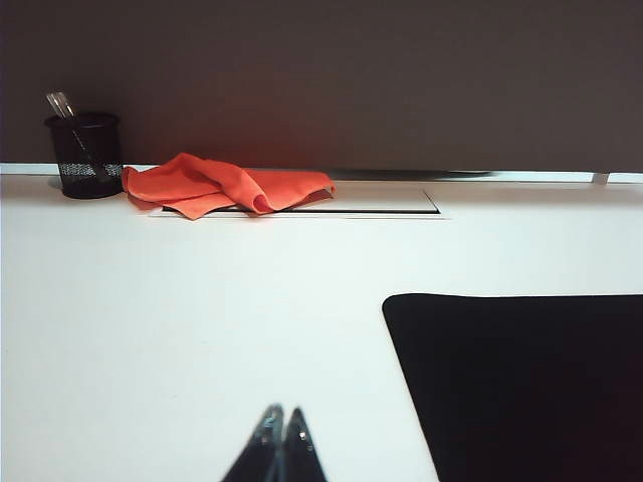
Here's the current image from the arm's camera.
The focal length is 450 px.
- What's the length of the vector from the orange cloth at pixel <226, 186> to the surface at <287, 106> (centimetres)? Reply in plain English.
- I get 14.8 centimetres.
- What's the distance from my viewpoint to the surface at <92, 162> (centimetres)? Reply in plain English.
- It's about 61.3 centimetres away.
- What is the distance between the camera and the orange cloth at pixel <226, 186> (centimetres)? Reply in plain English.
- 62.3 centimetres.
- Who's farther from the camera here, the surface at <287, 106> or the surface at <71, 412>? Reply in plain English.
- The surface at <287, 106>.
- what depth is the surface at <427, 401> at
(in centimetres) Reply in plain English.
- That's 31.7 centimetres.
- please estimate depth for the surface at <125, 388>
(in centimetres) Reply in plain English.
- Looks like 32.1 centimetres.
